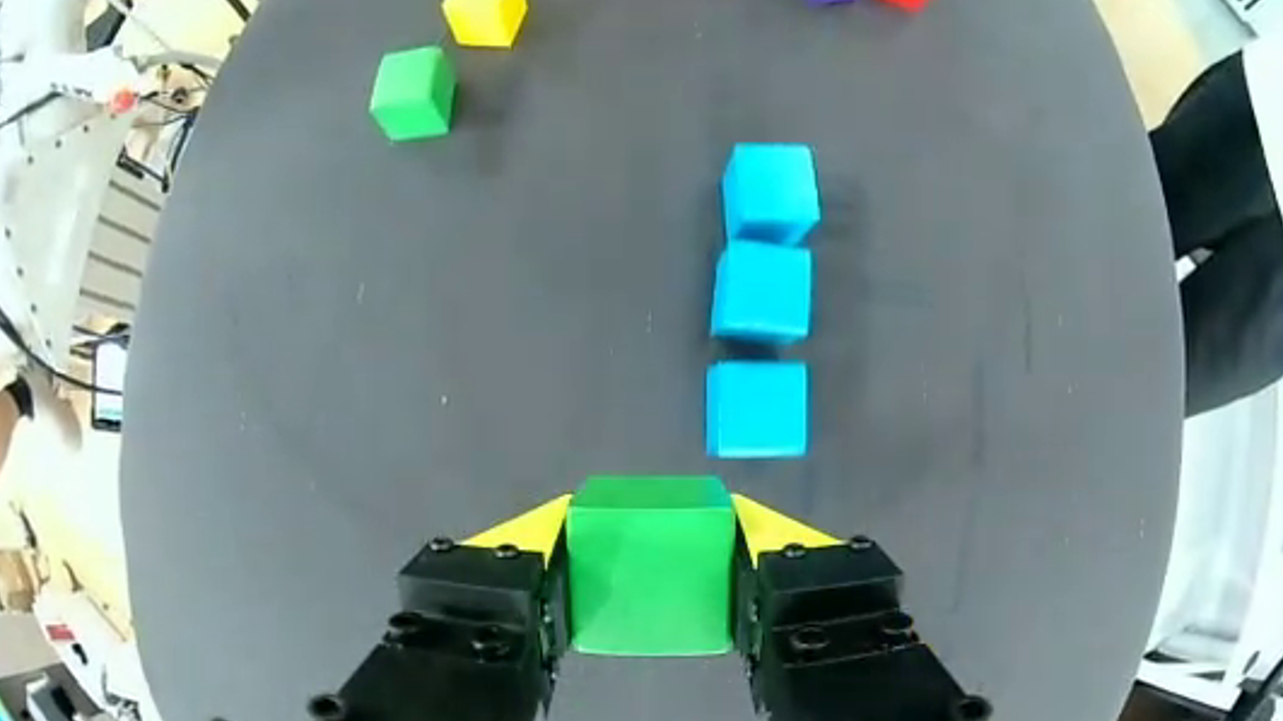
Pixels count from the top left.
Grasp planning: width of the blue cubes? Use centimeters.
Probably around 3.4 cm.
Could you estimate how far the green cube is from the camera? Use centimeters.
That's 7.7 cm.
The table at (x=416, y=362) — depth? Use centimeters.
The table sits about 18.7 cm away.
How far is the blue cubes from me, looking through this camera? Use centimeters.
Depth: 17.0 cm.
